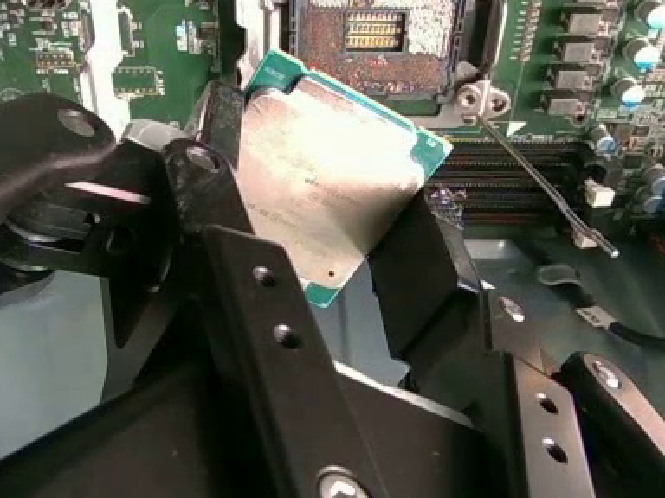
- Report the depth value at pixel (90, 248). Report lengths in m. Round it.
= 0.11
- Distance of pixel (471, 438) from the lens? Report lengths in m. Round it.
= 0.10
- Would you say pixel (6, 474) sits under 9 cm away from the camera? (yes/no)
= yes
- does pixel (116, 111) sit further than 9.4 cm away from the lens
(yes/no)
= yes
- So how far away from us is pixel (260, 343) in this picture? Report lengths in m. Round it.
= 0.08
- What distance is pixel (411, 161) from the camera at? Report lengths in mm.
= 145
